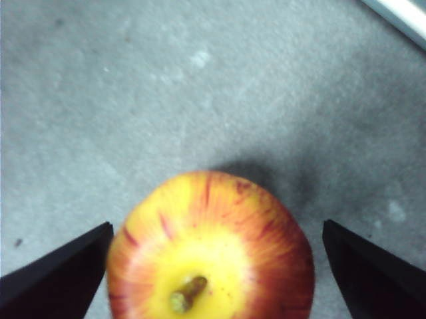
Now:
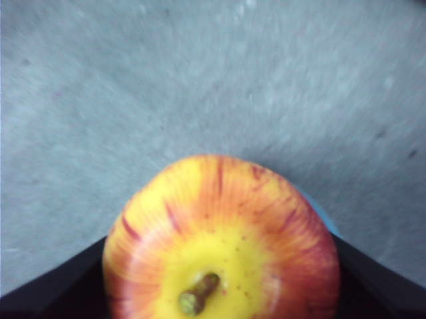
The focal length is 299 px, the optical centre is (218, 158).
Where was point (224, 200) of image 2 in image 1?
moved
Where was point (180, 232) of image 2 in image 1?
moved
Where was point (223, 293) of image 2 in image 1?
moved
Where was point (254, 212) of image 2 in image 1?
moved
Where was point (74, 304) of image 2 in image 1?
on the gripper
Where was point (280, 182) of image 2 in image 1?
moved
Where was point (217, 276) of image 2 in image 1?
moved
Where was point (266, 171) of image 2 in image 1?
moved
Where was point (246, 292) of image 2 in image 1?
moved
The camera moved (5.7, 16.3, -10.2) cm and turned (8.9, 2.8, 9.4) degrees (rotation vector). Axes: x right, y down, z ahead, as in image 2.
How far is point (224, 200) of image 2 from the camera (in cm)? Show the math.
Match in image 1: it moved, so can't triangulate
Depth ≈ 7.5 cm
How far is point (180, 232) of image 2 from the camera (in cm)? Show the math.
Match in image 1: it moved, so can't triangulate
Depth ≈ 7.5 cm
